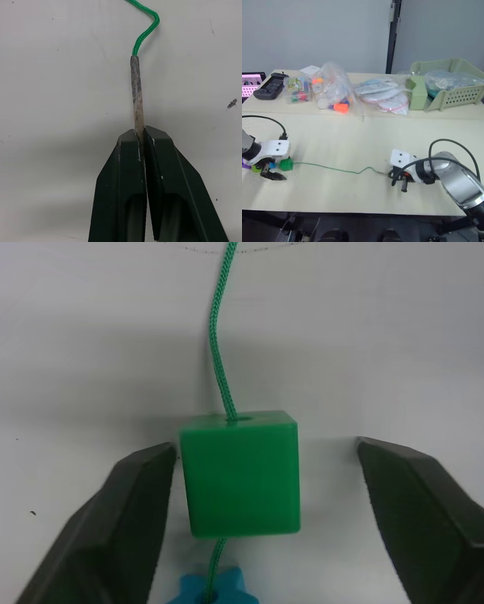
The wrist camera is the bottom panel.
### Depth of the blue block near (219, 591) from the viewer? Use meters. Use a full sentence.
Seen from the camera, the blue block near (219, 591) lies at a depth of 0.097 m.

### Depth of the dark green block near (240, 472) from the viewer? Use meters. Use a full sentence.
Seen from the camera, the dark green block near (240, 472) lies at a depth of 0.080 m.

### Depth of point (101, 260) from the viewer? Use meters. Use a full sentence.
Seen from the camera, point (101, 260) lies at a depth of 0.091 m.

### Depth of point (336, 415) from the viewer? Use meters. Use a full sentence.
Seen from the camera, point (336, 415) lies at a depth of 0.101 m.

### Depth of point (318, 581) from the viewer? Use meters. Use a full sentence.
Seen from the camera, point (318, 581) lies at a depth of 0.107 m.

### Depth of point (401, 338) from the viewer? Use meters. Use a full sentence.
Seen from the camera, point (401, 338) lies at a depth of 0.097 m.

